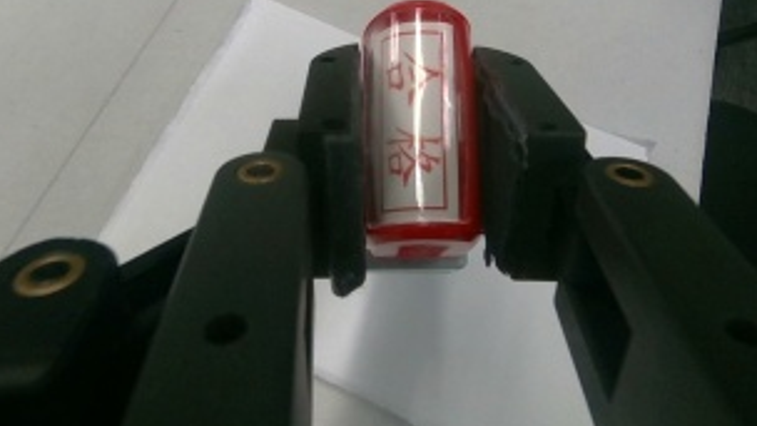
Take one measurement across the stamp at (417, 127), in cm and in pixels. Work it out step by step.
True size ≈ 5.0 cm
Edge pixels: (412, 0), (424, 259)
Apparent size = sqrt((424 - 412)^2 + (259 - 0)^2) = 259 px
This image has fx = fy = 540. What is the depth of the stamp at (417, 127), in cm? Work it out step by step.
Depth = focal length * true size / apparent size = 540 * 5.0 / 259 = 10.4 cm
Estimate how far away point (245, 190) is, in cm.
7.5
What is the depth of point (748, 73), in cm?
100.7
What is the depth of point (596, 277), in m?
0.079
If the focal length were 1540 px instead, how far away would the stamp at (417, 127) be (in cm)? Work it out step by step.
Depth = focal length * true size / apparent size = 1540 * 5.0 / 259 = 29.7 cm
